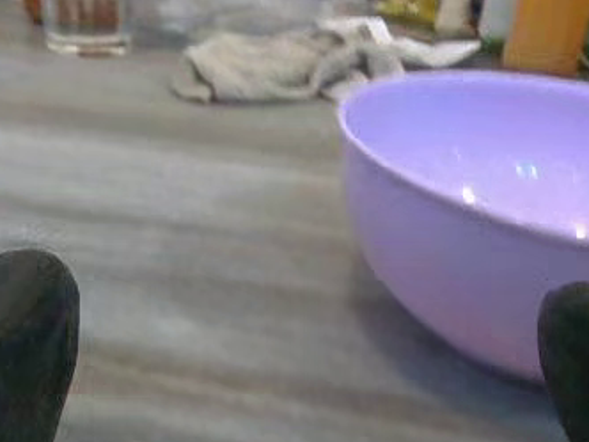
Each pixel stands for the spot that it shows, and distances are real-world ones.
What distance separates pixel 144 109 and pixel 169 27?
0.139 m

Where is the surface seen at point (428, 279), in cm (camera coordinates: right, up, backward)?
(3.2, -1.4, -17.4)

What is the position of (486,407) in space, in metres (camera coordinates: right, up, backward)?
(0.051, -0.049, -0.190)

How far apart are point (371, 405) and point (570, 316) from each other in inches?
3.94

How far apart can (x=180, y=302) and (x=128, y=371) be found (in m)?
0.037

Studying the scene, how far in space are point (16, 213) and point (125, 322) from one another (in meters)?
0.084

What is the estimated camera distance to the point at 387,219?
0.176 metres

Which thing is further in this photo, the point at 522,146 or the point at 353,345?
the point at 522,146

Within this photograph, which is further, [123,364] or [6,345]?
[123,364]

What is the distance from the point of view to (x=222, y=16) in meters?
0.497

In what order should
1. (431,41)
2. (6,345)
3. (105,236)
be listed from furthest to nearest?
(431,41) → (105,236) → (6,345)

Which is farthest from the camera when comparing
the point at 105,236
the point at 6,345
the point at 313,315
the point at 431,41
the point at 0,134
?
the point at 431,41

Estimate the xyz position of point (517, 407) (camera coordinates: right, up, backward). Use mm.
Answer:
(59, -50, -191)

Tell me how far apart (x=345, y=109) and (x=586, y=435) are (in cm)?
13.8

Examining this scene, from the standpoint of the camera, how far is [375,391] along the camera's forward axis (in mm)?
192

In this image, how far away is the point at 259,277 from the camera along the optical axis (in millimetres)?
239

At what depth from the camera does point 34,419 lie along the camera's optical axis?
0.266 ft

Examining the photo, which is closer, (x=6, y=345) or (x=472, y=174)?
(x=6, y=345)

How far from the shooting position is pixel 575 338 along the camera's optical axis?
0.092 metres

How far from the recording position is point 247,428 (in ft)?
0.574

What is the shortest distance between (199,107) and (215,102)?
0.52 inches

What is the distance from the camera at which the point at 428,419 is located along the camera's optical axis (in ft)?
0.603

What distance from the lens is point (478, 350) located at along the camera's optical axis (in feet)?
0.593
